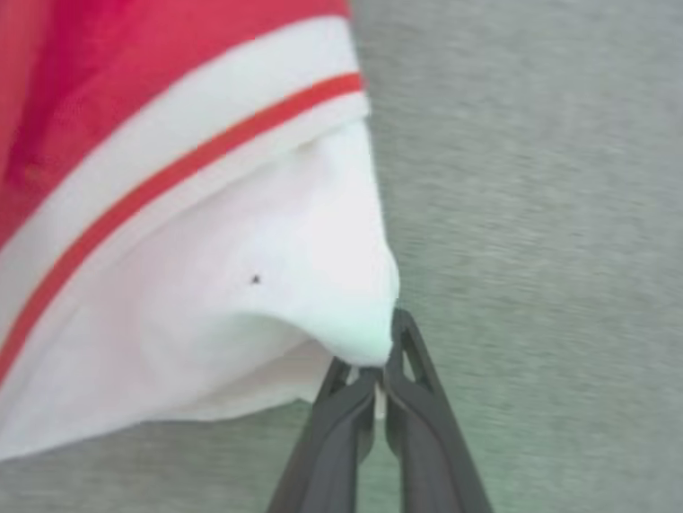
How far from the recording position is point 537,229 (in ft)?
0.462

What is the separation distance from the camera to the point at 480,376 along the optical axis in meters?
0.139

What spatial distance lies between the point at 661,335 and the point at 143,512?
0.574ft

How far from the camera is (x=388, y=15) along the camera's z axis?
0.135 m

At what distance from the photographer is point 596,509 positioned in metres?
0.147

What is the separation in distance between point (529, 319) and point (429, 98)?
7.8 cm

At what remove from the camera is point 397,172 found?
5.29 inches

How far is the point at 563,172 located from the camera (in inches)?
5.60

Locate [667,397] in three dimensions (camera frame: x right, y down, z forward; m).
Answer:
(0.115, 0.050, 0.149)

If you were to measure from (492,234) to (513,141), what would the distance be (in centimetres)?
3.1

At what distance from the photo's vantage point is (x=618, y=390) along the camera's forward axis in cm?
14.7

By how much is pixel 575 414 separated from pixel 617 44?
12.9cm

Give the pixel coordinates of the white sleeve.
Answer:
(261,283)

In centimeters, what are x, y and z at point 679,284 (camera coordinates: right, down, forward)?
(12.0, 1.0, 15.0)

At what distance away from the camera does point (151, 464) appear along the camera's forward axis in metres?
0.127
